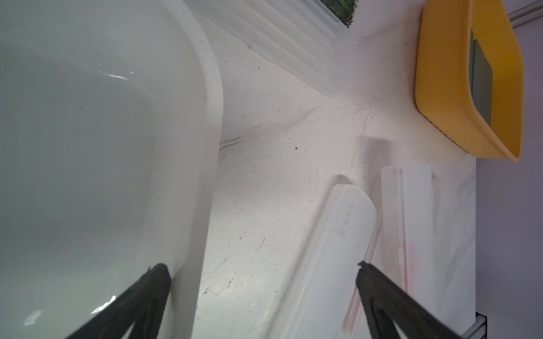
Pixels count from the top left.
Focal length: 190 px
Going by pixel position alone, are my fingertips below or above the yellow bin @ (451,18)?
In the photo, the fingertips are below the yellow bin @ (451,18).
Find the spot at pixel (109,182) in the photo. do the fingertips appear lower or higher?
In the photo, the fingertips appear lower than the spot at pixel (109,182).
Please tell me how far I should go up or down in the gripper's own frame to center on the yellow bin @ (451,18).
Go 146 millimeters up.
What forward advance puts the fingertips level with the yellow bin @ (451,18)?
Around 285 millimeters to go.
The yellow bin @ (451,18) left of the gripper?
No.
